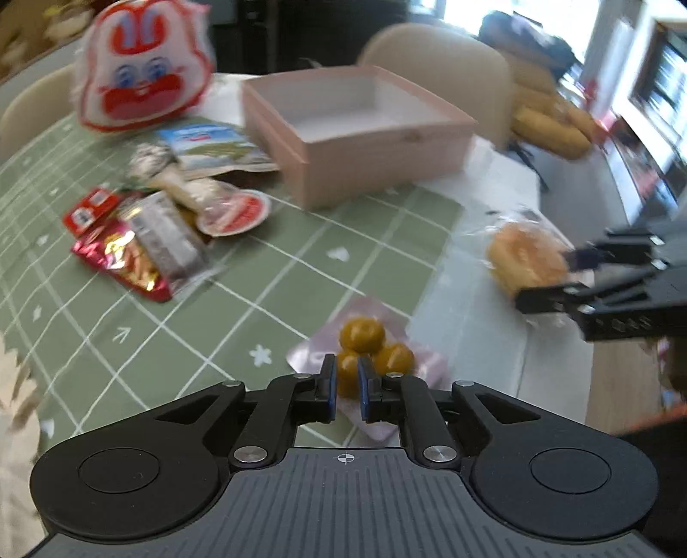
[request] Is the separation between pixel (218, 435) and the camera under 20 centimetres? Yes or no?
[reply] yes
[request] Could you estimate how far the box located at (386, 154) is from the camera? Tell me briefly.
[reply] The camera is separated from the box located at (386, 154) by 26.6 centimetres.
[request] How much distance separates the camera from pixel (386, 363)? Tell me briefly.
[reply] Pixel (386, 363) appears at a camera distance of 15.0 centimetres.
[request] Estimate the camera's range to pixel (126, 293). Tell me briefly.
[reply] The distance between the lens and pixel (126, 293) is 21.0 centimetres.
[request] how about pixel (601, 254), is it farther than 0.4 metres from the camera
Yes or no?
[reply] no
